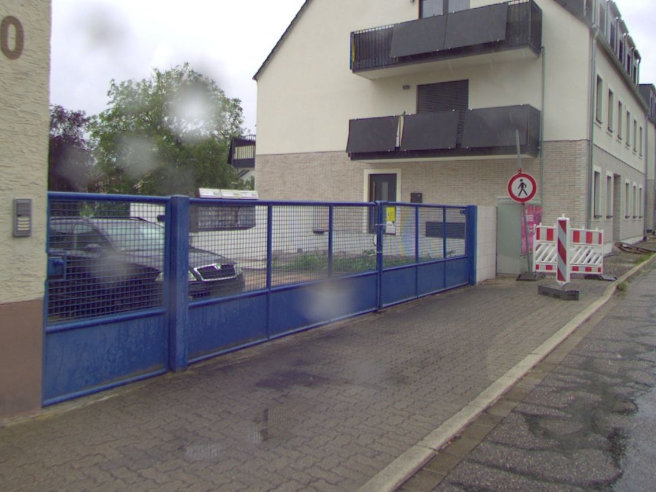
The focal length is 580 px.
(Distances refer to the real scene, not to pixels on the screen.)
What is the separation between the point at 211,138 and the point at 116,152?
23.4 feet

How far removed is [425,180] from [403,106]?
2.57m

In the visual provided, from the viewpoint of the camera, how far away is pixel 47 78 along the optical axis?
3779 mm

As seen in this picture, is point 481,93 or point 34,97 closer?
point 34,97

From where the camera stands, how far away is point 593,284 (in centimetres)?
1125

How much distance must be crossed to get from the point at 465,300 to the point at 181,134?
41.1 metres

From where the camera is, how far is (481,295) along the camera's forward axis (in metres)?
10.0

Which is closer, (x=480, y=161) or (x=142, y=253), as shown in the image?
(x=142, y=253)

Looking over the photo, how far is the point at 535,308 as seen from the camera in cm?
905

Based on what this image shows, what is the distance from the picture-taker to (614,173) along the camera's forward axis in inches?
846

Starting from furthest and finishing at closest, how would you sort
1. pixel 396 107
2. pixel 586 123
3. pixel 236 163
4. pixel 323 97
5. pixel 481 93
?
pixel 236 163 → pixel 323 97 → pixel 396 107 → pixel 481 93 → pixel 586 123

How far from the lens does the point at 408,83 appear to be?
65.2ft

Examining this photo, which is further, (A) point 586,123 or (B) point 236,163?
(B) point 236,163

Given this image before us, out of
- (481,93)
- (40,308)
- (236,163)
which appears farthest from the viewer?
(236,163)

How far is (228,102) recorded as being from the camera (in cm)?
4476

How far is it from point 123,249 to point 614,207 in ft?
67.5

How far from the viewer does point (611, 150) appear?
20.4m

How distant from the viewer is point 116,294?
295 inches

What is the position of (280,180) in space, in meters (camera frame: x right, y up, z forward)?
(-1.93, 2.53, 22.96)

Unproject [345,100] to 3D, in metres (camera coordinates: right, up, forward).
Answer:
(0.62, 5.14, 21.22)

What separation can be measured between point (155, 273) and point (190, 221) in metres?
0.55

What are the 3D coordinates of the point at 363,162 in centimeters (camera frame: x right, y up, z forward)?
(123, 290, 2096)

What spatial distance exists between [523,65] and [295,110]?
27.7 feet
